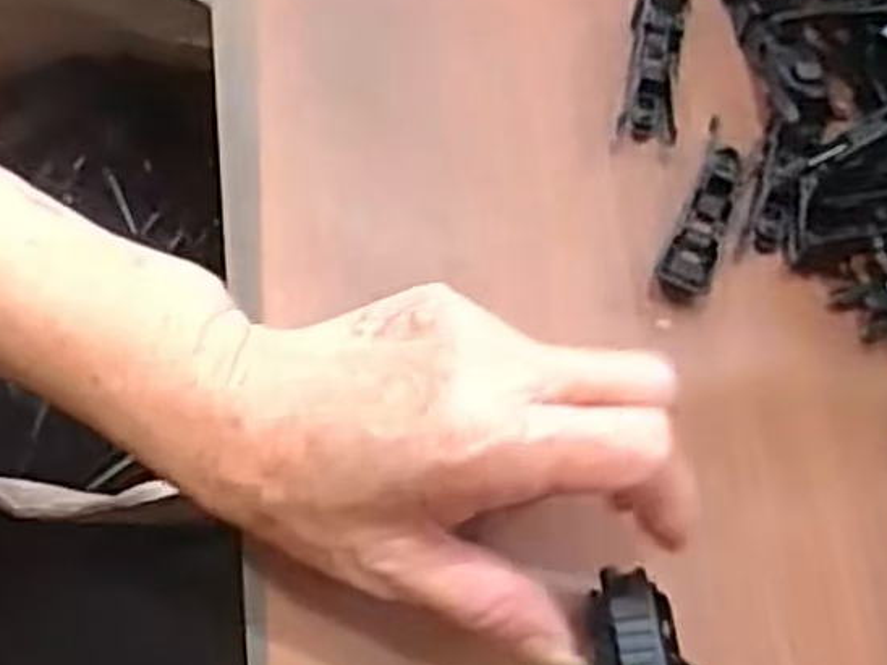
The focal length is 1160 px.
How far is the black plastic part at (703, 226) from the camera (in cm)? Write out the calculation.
Endpoints: (734, 146), (672, 305)
Real span ~ 5.7 cm
Apparent span = sqrt((734 - 672)**2 + (305 - 146)**2) = 171 px
Distance from the camera = focal length * real span / apparent span = 1160 * 5.7 / 171 = 38.7 cm
